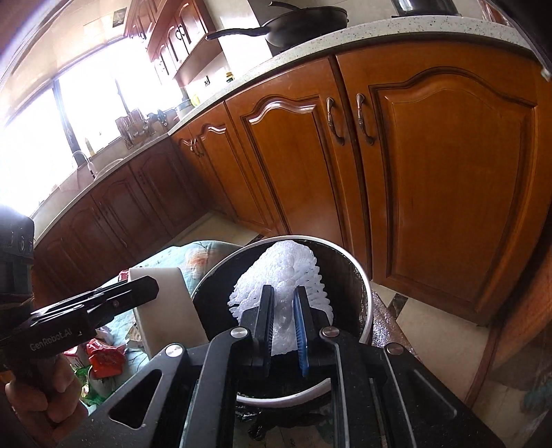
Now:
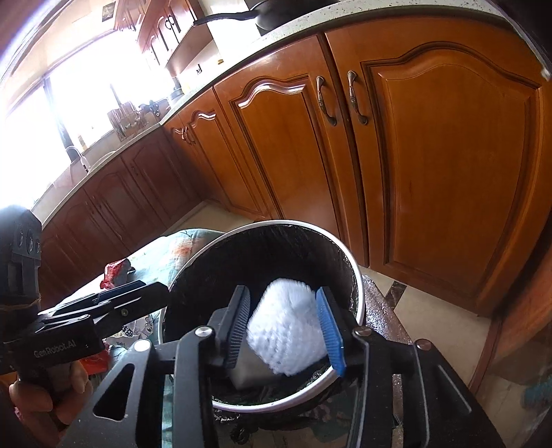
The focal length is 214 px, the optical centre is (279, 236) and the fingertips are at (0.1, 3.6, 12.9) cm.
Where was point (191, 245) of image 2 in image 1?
[206, 256]
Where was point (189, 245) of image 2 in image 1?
[205, 256]
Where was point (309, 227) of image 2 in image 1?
[322, 242]
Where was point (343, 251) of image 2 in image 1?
[354, 265]
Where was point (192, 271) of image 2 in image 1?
[213, 281]
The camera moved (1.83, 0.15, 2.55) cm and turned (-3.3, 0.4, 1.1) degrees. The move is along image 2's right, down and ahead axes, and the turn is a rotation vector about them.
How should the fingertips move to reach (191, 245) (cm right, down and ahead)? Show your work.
In image 1: (206, 256)
Lens distortion: too large to triangulate
Depth by eye ≈ 34.5 cm
Right of the camera ≈ -15.2 cm
Down from the camera ≈ 1.5 cm
Offset = (right, down, depth) - fingertips = (-15.2, 1.5, 34.5) - (0.1, 3.6, 12.9) = (-15.3, -2.1, 21.6) cm
Is that point where the fingertips would close? no
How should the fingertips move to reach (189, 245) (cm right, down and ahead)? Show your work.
In image 1: (205, 256)
Lens distortion: too large to triangulate
Depth by eye ≈ 34.5 cm
Right of the camera ≈ -15.4 cm
Down from the camera ≈ 1.4 cm
Offset = (right, down, depth) - fingertips = (-15.4, 1.4, 34.5) - (0.1, 3.6, 12.9) = (-15.5, -2.2, 21.6) cm
Is that point where the fingertips would close? no
